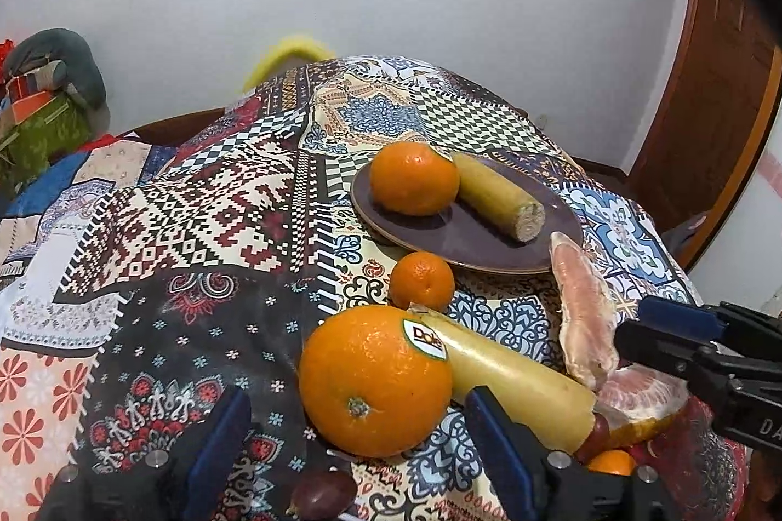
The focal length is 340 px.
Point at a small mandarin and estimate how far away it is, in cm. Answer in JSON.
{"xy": [421, 289], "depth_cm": 17.6}
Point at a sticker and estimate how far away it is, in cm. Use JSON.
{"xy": [425, 339], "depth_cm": 11.8}
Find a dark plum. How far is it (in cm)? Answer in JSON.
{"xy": [321, 494], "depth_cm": 11.3}
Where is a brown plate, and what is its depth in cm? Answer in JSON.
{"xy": [472, 256], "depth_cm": 21.1}
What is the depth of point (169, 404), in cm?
13.2
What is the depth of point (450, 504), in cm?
11.8
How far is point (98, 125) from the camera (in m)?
1.058
